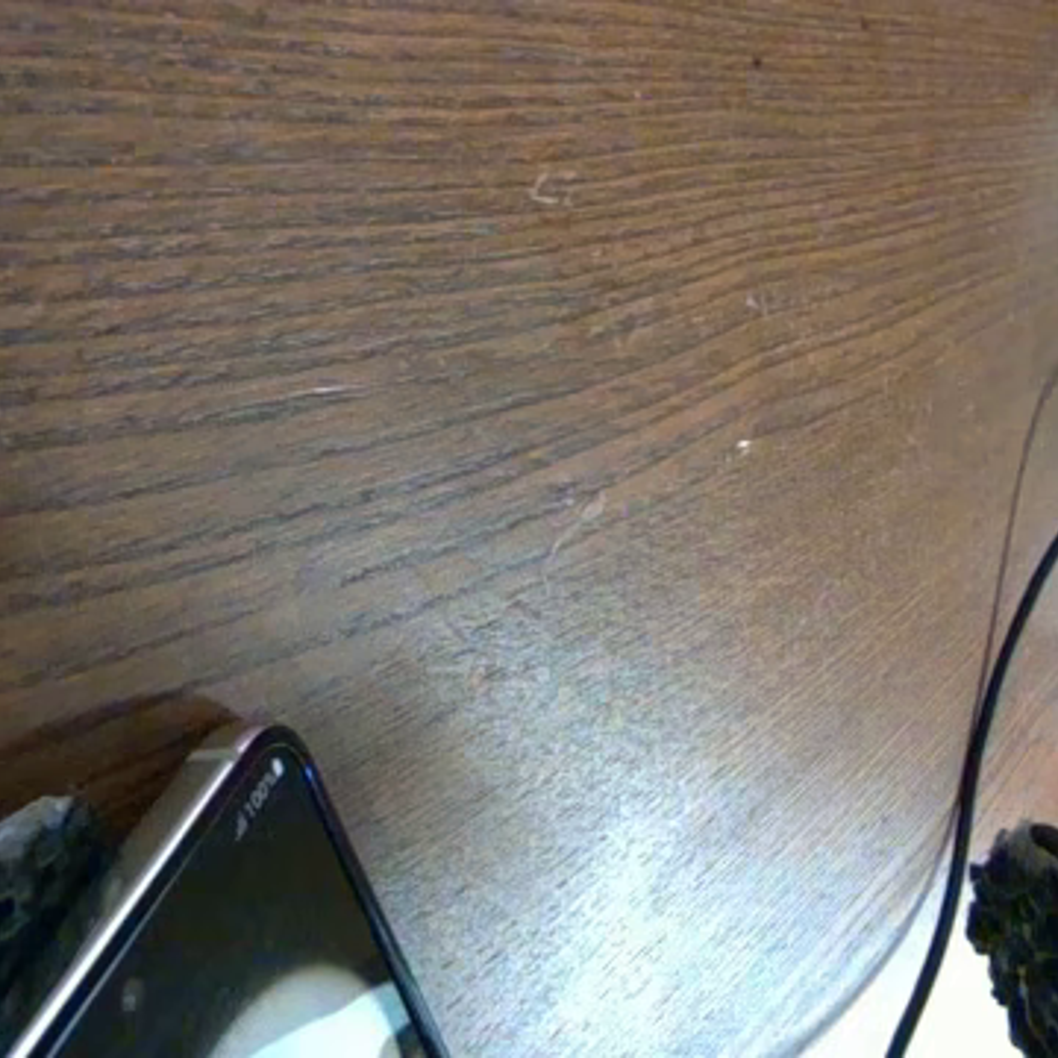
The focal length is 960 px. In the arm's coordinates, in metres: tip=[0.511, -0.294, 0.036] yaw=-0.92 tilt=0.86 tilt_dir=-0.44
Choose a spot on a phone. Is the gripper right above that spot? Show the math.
Phone: at (242, 965)
Spot straight below the gripper: (317, 763)
Gap right in the picture ~ -0.018 m
Gap up in the picture ~ -0.015 m
Picture right, in the arm's axes = (cos(yaw), sin(yaw)) = (cos(-0.92), sin(-0.92)) = (0.606, -0.796)
Picture up, in the arm's axes = (-sin(yaw), cos(yaw)) = (0.796, 0.606)
Move = gap right * picture right + gap up * picture up = -0.018 * (0.606, -0.796) + (-0.015) * (0.796, 0.606) = (-0.023, 0.005) m
New position = tip + move = (0.511, -0.294) + (-0.023, 0.005) = (0.488, -0.289) m
Distance to move = sqrt((-0.023)**2 + 0.005**2) = 0.024 m
Lined up (within 0.02 m)? 0.024 >= 0.02, so no
